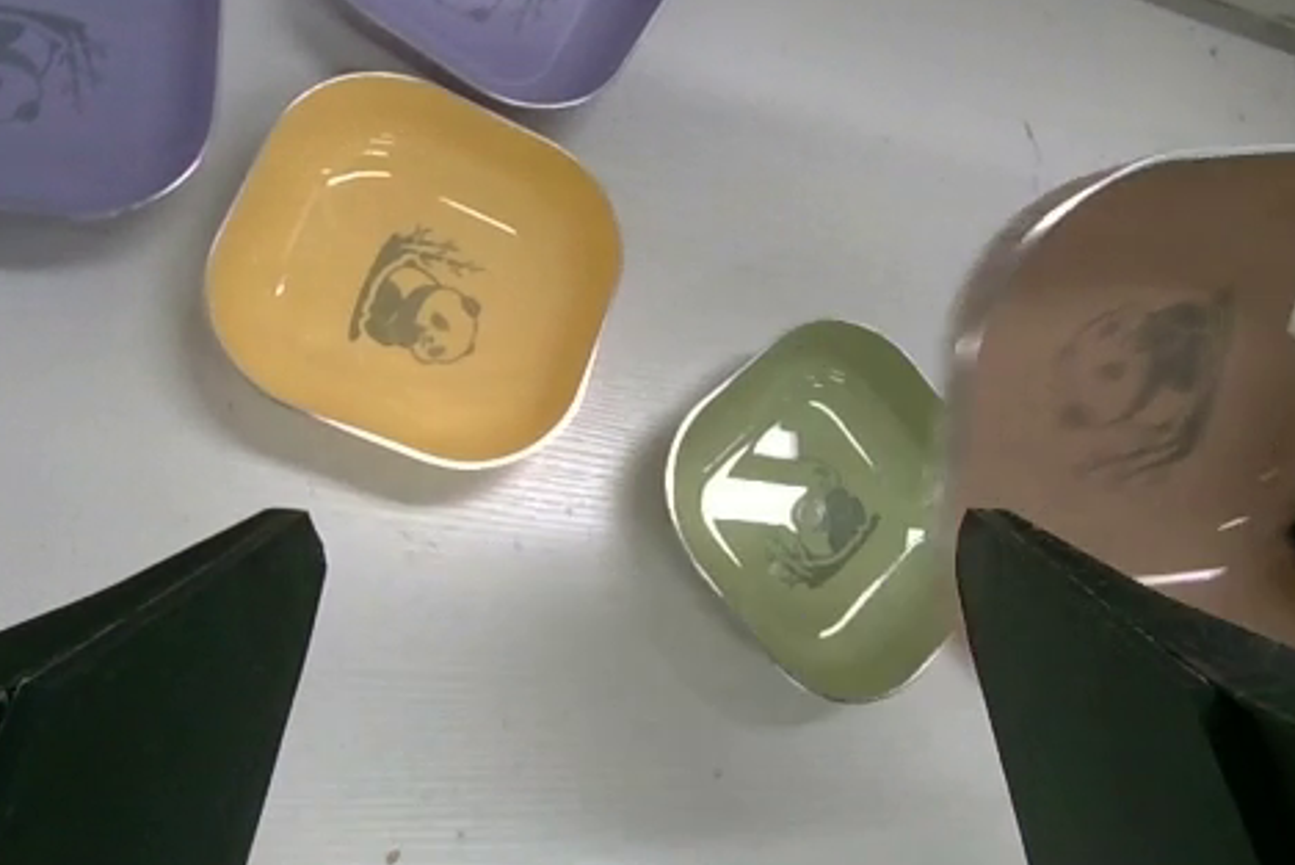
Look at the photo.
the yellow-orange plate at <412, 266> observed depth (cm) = 43.2
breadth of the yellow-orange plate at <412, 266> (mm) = 141
